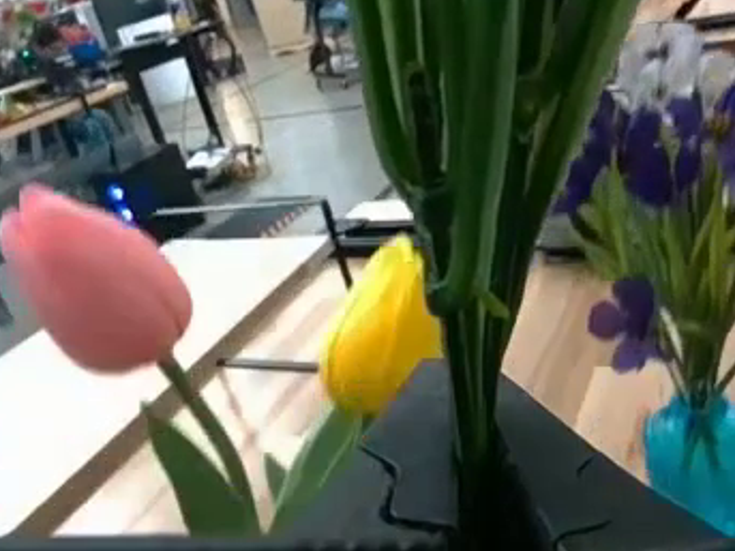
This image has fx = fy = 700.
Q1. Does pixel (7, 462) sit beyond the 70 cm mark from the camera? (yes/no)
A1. No

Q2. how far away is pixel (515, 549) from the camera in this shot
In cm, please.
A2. 7.5 cm

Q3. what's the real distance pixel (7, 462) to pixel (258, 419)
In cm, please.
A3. 26.6 cm

